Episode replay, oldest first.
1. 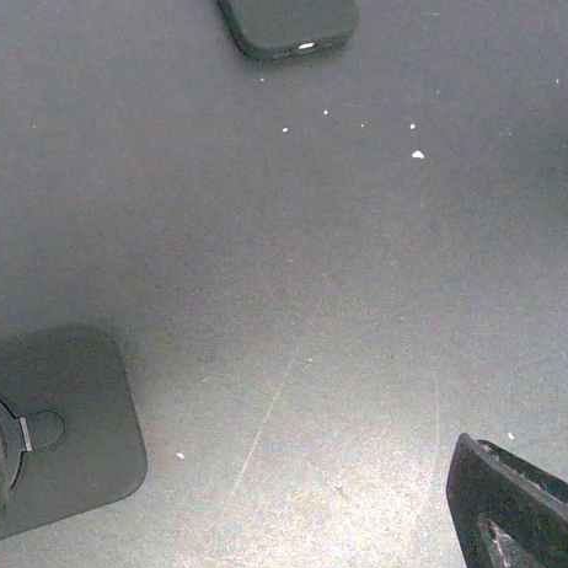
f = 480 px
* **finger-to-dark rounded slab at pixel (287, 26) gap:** 253 mm
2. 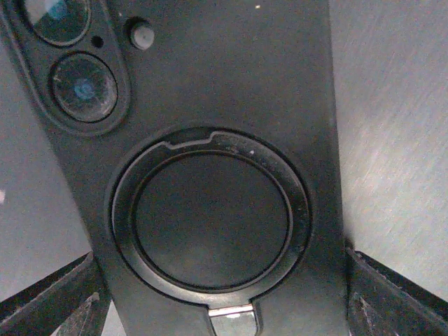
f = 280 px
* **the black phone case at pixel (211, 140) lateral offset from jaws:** Left 4 mm
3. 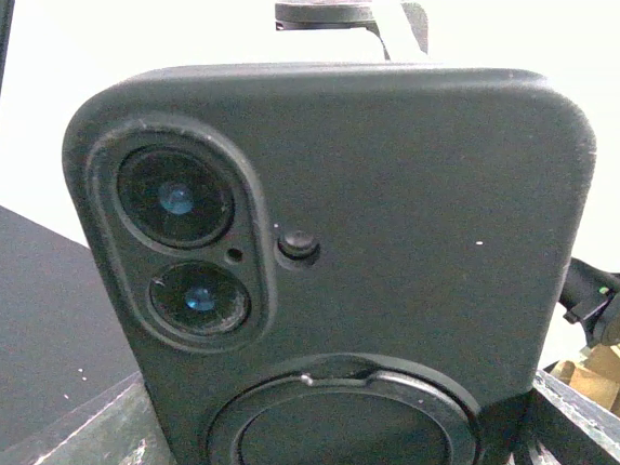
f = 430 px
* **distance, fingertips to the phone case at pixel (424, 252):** 44 mm
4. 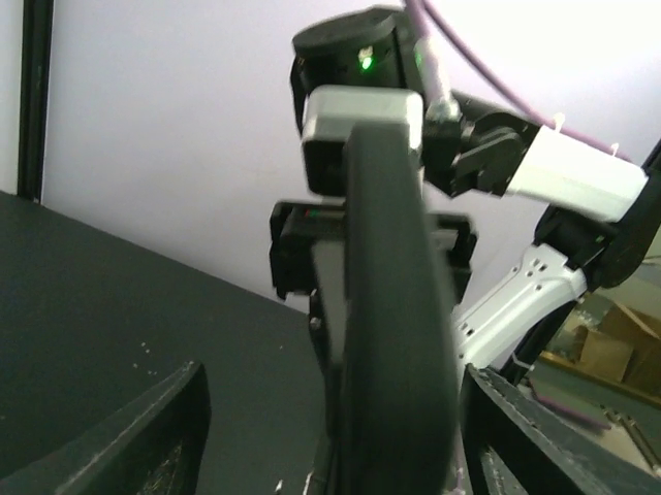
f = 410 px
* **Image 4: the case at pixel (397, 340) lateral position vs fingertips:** Right 12 mm
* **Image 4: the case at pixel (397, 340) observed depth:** 77 mm
